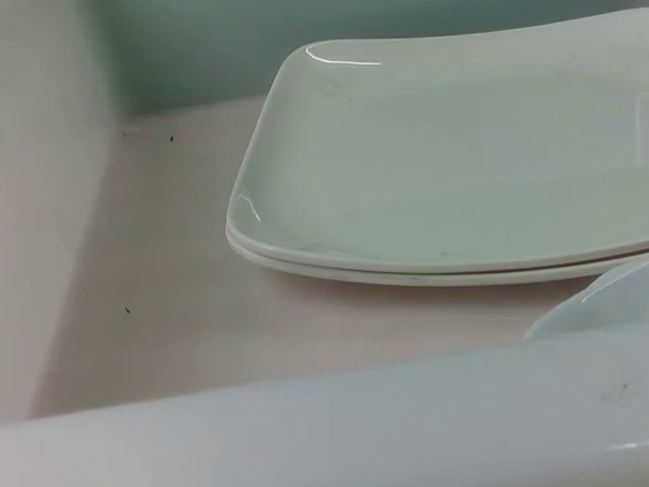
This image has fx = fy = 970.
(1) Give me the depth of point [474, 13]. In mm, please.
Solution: 598 mm
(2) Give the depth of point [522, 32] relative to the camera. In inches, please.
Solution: 21.6 in
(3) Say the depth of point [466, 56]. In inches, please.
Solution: 21.6 in
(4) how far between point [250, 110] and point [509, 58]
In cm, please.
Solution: 15.6 cm
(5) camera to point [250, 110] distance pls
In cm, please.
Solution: 58.4 cm
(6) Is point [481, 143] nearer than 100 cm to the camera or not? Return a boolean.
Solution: true
